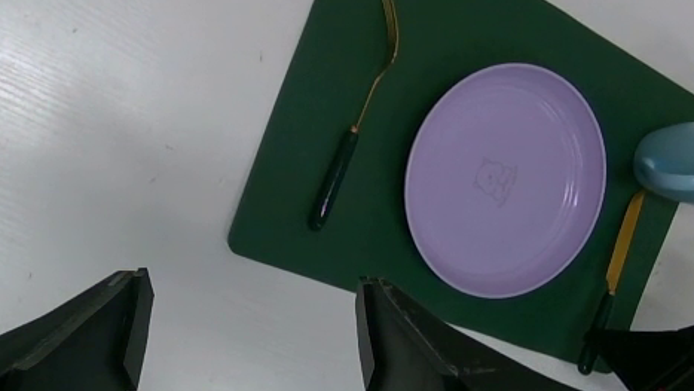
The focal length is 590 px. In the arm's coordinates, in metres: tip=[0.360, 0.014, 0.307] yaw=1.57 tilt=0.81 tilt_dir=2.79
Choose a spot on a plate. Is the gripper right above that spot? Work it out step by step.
Plate: pixel (506, 173)
Where the gripper would land: (132, 192)
Error right in the picture ≈ 0.321 m
Error up in the picture ≈ 0.009 m
Picture right, in the arm's axes = (cos(yaw), sin(yaw)) = (cos(1.57), sin(1.57)) = (0.001, 1.000)
Picture up, in the arm's axes = (-sin(yaw), cos(yaw)) = (-1.000, 0.001)
Move = error right · picture right + error up · picture up = 0.321 · (0.001, 1.000) + 0.009 · (-1.000, 0.001) = (-0.009, 0.321) m
Target = tip + move = (0.360, 0.014) + (-0.009, 0.321) = (0.351, 0.335) m
Distance to move = √((-0.009)² + 0.321²) = 0.321 m
Lined up (within 0.02 m)? 0.321 ≥ 0.02, so no
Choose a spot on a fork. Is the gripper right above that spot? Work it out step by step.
Fork: pixel (335, 176)
Where the gripper would land: (132, 192)
Error right in the picture ≈ 0.157 m
Error up in the picture ≈ 0.009 m
Picture right, in the arm's axes = (cos(yaw), sin(yaw)) = (cos(1.57), sin(1.57)) = (0.001, 1.000)
Picture up, in the arm's axes = (-sin(yaw), cos(yaw)) = (-1.000, 0.001)
Move = error right · picture right + error up · picture up = 0.157 · (0.001, 1.000) + 0.009 · (-1.000, 0.001) = (-0.009, 0.157) m
Target = tip + move = (0.360, 0.014) + (-0.009, 0.157) = (0.351, 0.171) m
Distance to move = √((-0.009)² + 0.157²) = 0.157 m
Lined up (within 0.02 m)? 0.157 ≥ 0.02, so no
